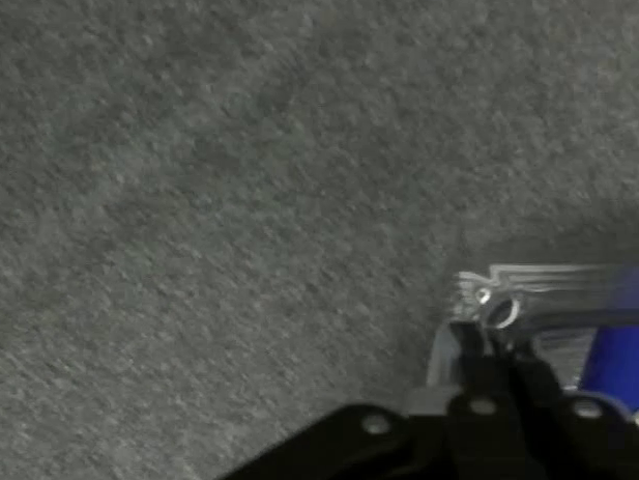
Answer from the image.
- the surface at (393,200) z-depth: 234mm
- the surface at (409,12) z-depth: 219mm
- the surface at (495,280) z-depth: 242mm
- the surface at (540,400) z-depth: 131mm
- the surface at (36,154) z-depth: 220mm
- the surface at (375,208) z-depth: 234mm
